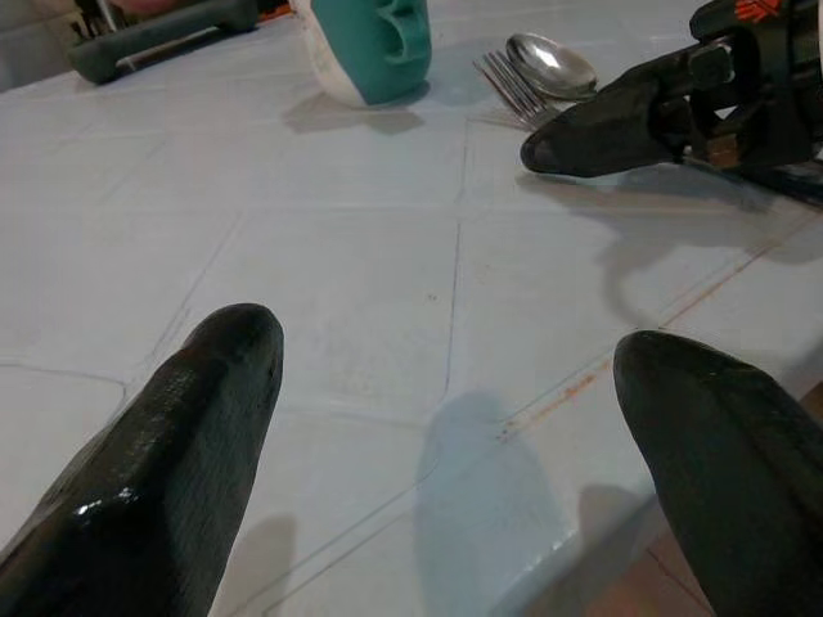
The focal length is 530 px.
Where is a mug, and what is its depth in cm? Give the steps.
Position in the image: (367, 46)
Opposite edges: (309, 53), (431, 53)
Span in pixels = 431 - 309 = 122 px
Real span ≈ 7.5 cm
Depth = focal length · real span / span in pixels = 530 · 7.5 / 122 = 32.6 cm
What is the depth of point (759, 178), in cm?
20.2
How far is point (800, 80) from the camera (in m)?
0.165
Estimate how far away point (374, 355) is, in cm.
17.0
